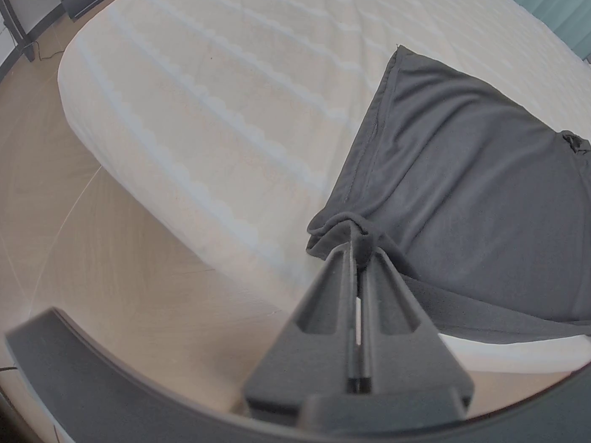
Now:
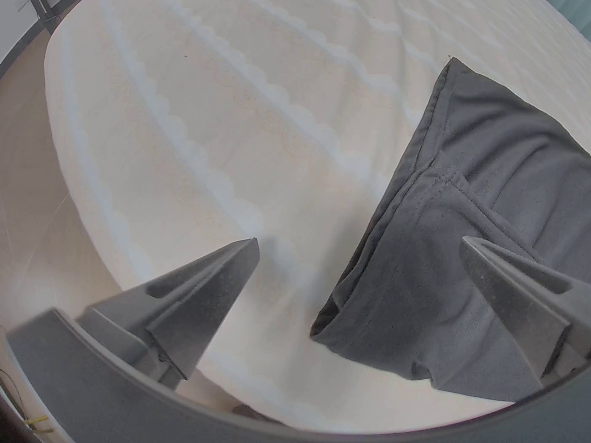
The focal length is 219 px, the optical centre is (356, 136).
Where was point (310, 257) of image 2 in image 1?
[317, 168]
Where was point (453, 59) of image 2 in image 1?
[400, 46]
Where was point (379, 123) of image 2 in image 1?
[350, 91]
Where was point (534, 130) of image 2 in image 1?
[465, 89]
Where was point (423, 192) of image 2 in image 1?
[383, 128]
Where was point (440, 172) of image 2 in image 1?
[392, 117]
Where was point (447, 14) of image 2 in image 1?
[397, 13]
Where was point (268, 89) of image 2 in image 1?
[276, 75]
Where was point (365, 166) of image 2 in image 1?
[344, 115]
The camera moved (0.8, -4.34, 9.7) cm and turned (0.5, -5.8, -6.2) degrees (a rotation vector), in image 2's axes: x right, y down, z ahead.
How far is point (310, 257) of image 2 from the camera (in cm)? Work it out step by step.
In image 1: (317, 168)
Lens distortion: too large to triangulate
Estimated depth ~ 12.3 cm
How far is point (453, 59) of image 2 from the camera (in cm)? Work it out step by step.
In image 1: (400, 46)
Lens distortion: too large to triangulate
Estimated depth ~ 23.5 cm
